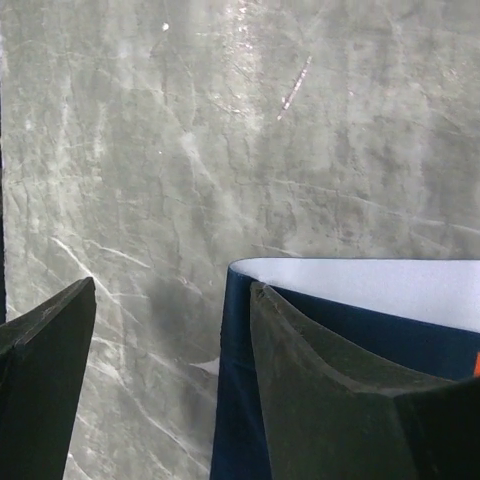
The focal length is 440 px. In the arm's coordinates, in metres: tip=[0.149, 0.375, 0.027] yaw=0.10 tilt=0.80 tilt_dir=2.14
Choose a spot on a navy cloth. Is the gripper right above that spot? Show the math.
Navy cloth: at (432, 349)
Going straight down, the gripper lands at: (191, 279)
Offset right in the image ≈ 0.081 m
Offset up in the image ≈ -0.011 m
Image right, in the arm's axes = (cos(yaw), sin(yaw)) = (cos(0.10), sin(0.10)) = (0.995, 0.100)
Image up, in the arm's axes = (-sin(yaw), cos(yaw)) = (-0.100, 0.995)
Move = offset right * image right + offset up * image up = 0.081 * (0.995, 0.100) + (-0.011) * (-0.100, 0.995) = (0.082, -0.003) m
Goal = tip + move = (0.149, 0.375) + (0.082, -0.003) = (0.231, 0.372) m
Distance to move = sqrt(0.082^2 + (-0.003)^2) = 0.082 m
Lined up (within 0.02 m)? 0.082 >= 0.02, so no
